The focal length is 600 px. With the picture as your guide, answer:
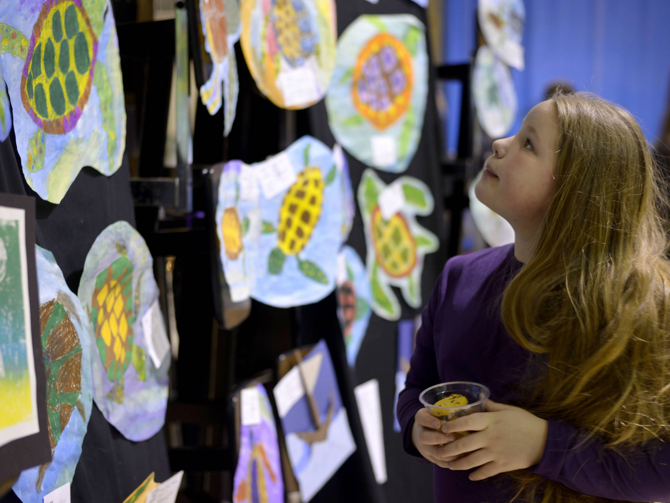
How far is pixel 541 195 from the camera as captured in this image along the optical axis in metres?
0.93

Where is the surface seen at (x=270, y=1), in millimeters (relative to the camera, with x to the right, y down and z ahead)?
(-154, -595, 1429)

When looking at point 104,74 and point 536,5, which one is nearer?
point 104,74

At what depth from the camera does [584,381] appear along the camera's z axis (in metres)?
0.83

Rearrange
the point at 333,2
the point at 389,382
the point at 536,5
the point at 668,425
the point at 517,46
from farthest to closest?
the point at 536,5 → the point at 517,46 → the point at 389,382 → the point at 333,2 → the point at 668,425

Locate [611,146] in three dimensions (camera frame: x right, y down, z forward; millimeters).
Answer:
(412, -155, 899)

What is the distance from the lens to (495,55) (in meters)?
2.54

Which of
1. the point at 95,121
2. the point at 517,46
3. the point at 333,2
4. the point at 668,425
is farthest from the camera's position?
the point at 517,46

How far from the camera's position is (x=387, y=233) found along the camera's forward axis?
6.48ft

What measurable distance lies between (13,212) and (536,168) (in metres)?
0.73

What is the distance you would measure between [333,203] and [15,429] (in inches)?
44.5

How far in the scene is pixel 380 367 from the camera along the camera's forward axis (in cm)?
194

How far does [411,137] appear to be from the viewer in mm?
2042

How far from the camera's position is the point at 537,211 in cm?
95

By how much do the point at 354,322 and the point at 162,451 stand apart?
783mm

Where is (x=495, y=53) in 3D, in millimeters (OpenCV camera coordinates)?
(676, -834, 2539)

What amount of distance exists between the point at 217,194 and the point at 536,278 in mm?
637

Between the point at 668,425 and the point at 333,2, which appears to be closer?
the point at 668,425

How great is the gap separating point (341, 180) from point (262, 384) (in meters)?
0.63

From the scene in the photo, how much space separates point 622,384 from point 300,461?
3.10ft

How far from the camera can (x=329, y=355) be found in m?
1.70

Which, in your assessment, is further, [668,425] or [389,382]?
[389,382]

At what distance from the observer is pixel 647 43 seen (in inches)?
154
